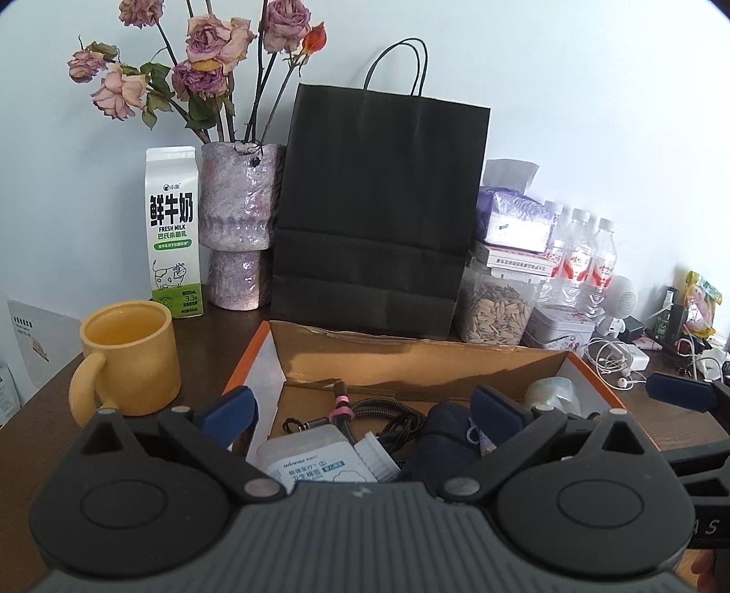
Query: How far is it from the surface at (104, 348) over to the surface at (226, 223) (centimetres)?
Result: Close to 24.5 centimetres.
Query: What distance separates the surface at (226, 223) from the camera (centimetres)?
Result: 41.2 centimetres.
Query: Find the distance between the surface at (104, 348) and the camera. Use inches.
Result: Somewhere near 8.4 inches.
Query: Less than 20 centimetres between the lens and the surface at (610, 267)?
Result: no
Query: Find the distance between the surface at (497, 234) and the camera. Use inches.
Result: The depth is 15.6 inches.
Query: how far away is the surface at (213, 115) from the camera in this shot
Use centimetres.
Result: About 36.6 centimetres from the camera.
